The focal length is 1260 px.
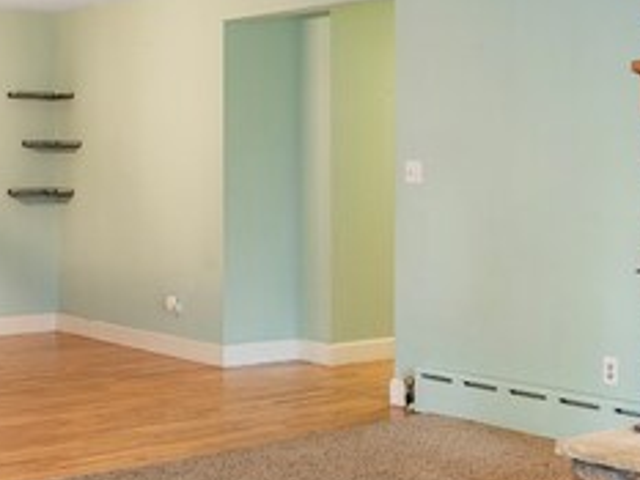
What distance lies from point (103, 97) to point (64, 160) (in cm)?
71

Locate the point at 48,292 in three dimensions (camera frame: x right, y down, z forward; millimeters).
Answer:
(-1982, 383, 9242)

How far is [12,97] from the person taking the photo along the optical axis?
8951mm

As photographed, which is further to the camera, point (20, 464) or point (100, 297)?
point (100, 297)

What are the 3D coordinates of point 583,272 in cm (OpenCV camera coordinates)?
(113, 14, 535)

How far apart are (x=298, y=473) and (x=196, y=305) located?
10.3 feet

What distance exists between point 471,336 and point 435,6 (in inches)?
62.5

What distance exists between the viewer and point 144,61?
325 inches

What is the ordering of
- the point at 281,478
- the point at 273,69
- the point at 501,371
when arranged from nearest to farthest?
the point at 281,478
the point at 501,371
the point at 273,69

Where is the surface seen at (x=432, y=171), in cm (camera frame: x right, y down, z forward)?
(55, -33, 610)

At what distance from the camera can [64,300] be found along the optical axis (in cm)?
922

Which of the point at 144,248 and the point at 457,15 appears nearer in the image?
the point at 457,15

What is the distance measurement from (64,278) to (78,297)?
0.24m

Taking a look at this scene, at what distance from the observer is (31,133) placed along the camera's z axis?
9107mm

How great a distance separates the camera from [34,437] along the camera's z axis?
5.60m

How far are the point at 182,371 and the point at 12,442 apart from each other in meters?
2.02

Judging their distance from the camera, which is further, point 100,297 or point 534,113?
point 100,297

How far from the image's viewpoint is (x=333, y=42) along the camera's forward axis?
304 inches

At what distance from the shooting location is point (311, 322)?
7919mm

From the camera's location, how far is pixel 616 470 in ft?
12.9

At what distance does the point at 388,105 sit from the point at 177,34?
54.9 inches

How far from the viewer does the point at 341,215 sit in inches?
307

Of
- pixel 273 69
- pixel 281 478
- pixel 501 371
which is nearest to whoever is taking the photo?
pixel 281 478
